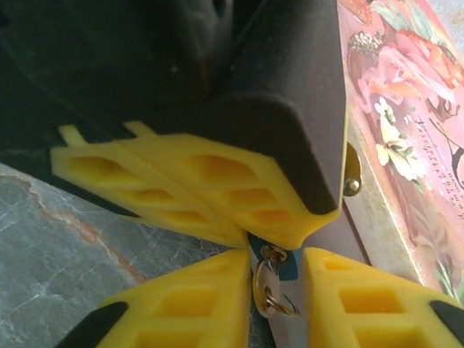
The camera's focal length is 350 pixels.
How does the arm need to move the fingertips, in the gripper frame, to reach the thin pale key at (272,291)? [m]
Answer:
0.002 m to the left, then 0.009 m down, then 0.001 m back.
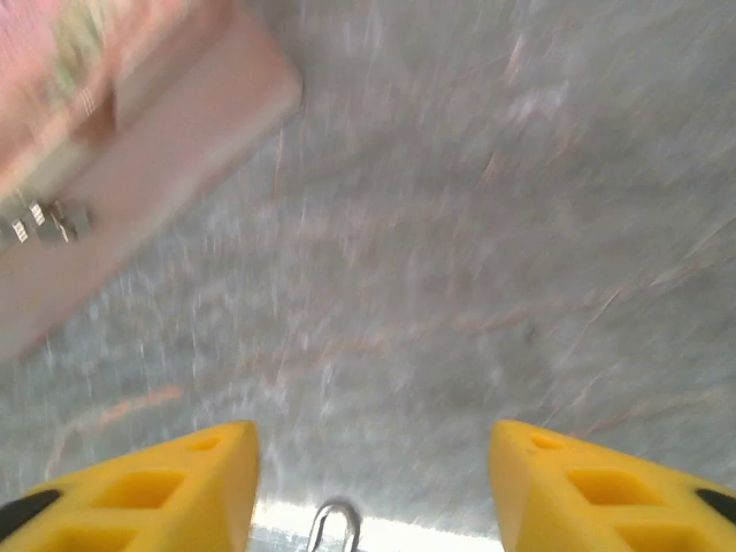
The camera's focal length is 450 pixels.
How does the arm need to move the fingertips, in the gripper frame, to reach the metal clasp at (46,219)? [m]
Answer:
0.139 m to the left, then 0.010 m up, then 0.112 m forward.
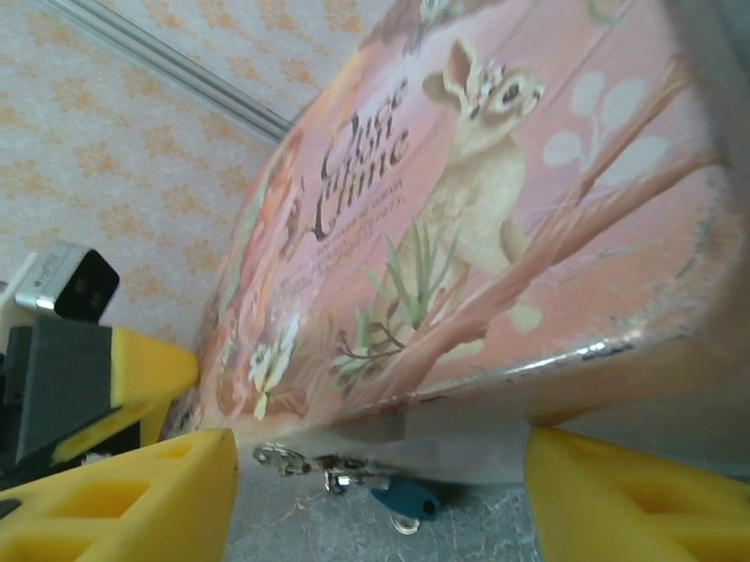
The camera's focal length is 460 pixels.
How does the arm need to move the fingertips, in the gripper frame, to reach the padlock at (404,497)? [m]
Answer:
0.009 m to the right, then 0.070 m down, then 0.044 m forward.
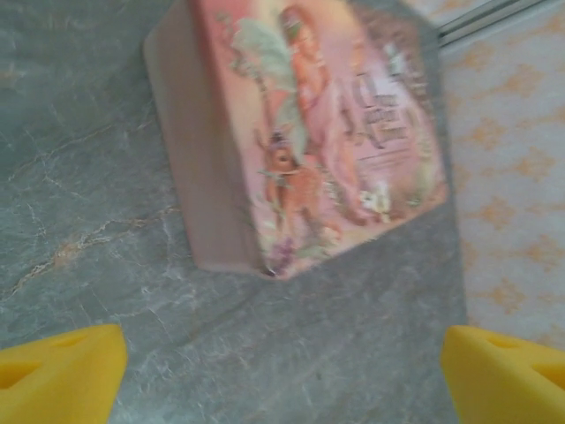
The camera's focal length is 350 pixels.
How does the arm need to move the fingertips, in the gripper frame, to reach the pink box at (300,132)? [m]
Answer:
0.010 m to the right, then 0.023 m up, then 0.145 m forward.
